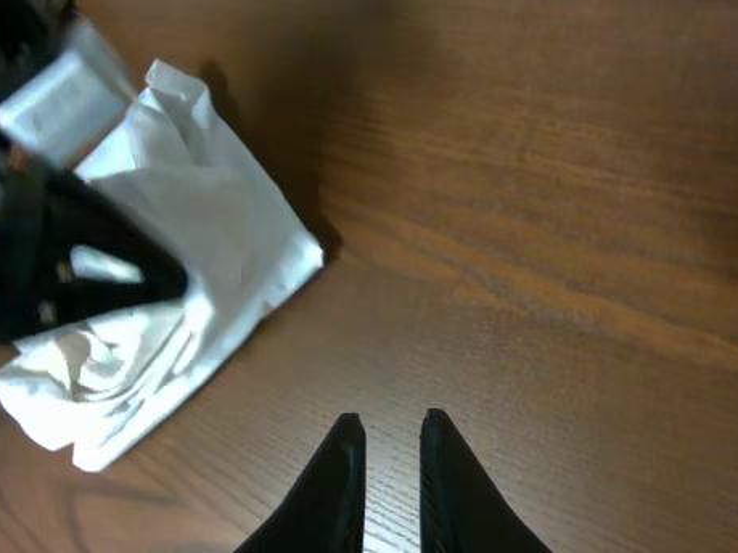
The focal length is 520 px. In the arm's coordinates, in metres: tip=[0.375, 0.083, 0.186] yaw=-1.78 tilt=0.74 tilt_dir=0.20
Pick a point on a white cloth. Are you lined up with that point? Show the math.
White cloth: at (100, 376)
Where the gripper would land, going straight down: (519, 412)
Gap right in the image ≈ -0.246 m
Gap up in the image ≈ 0.016 m
Image right, in the arm's axes = (cos(yaw), sin(yaw)) = (cos(-1.78), sin(-1.78)) = (-0.208, -0.978)
Image up, in the arm's axes = (-sin(yaw), cos(yaw)) = (0.978, -0.208)
Move = gap right * image right + gap up * image up = -0.246 * (-0.208, -0.978) + 0.016 * (0.978, -0.208) = (0.067, 0.237) m
Target = tip + move = (0.375, 0.083) + (0.067, 0.237) = (0.442, 0.320) m
Length of the move = sqrt(0.067^2 + 0.237^2) = 0.246 m
Lined up (within 0.02 m)? 0.246 >= 0.02, so no
